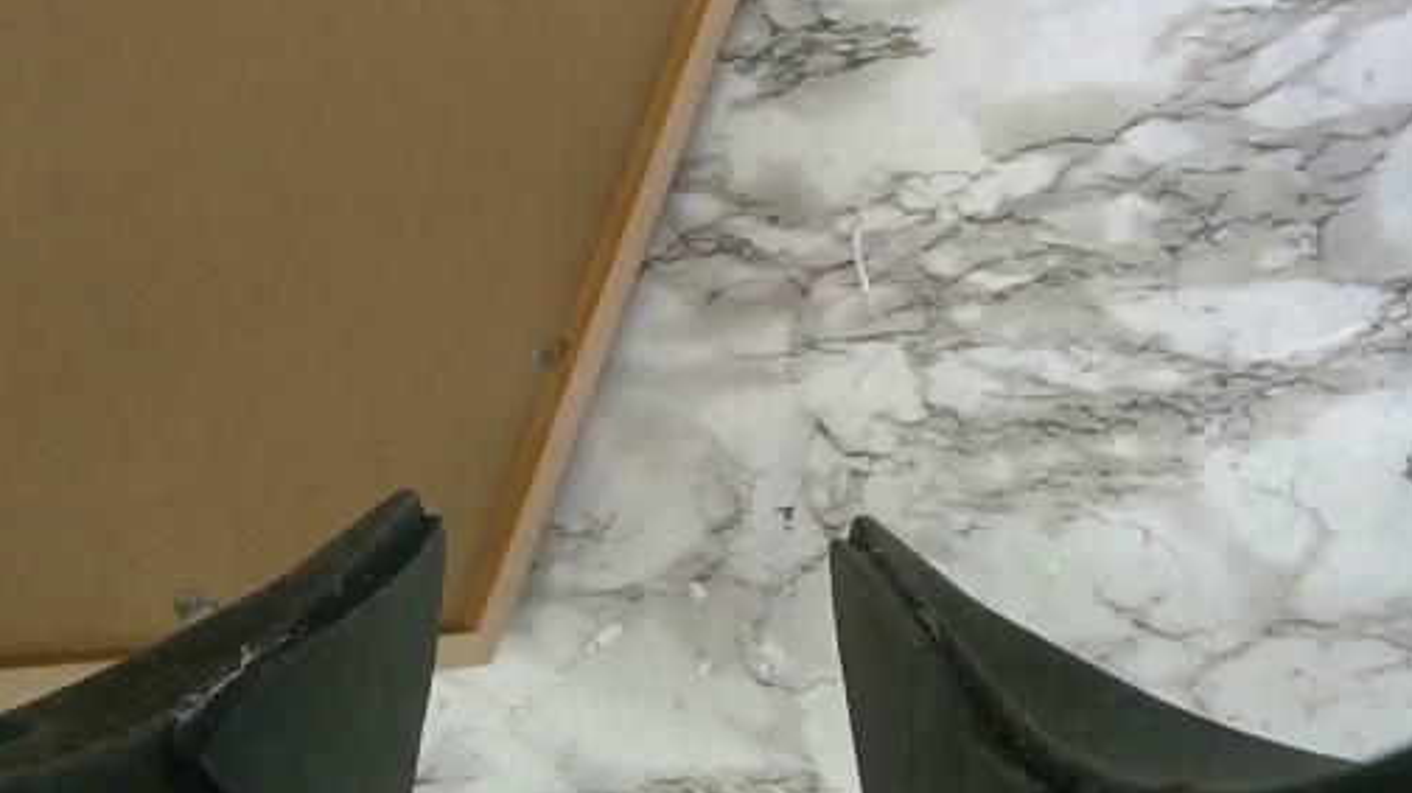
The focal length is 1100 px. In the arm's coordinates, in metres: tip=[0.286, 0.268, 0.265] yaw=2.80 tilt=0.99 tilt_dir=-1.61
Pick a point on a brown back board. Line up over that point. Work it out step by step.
Brown back board: pixel (239, 71)
Spot straight below the gripper: (970, 494)
Error right in the picture ≈ -0.147 m
Error up in the picture ≈ 0.113 m
Picture right, in the arm's axes = (cos(yaw), sin(yaw)) = (cos(2.80), sin(2.80)) = (-0.942, 0.335)
Picture up, in the arm's axes = (-sin(yaw), cos(yaw)) = (-0.335, -0.942)
Move = error right × picture right + error up × picture up = -0.147 × (-0.942, 0.335) + 0.113 × (-0.335, -0.942) = (0.101, -0.156) m
Target = tip + move = (0.286, 0.268) + (0.101, -0.156) = (0.387, 0.112) m
Length of the move = √(0.101² + (-0.156)²) = 0.186 m
Lined up before moving (within 0.02 m)? 0.186 ≥ 0.02, so no
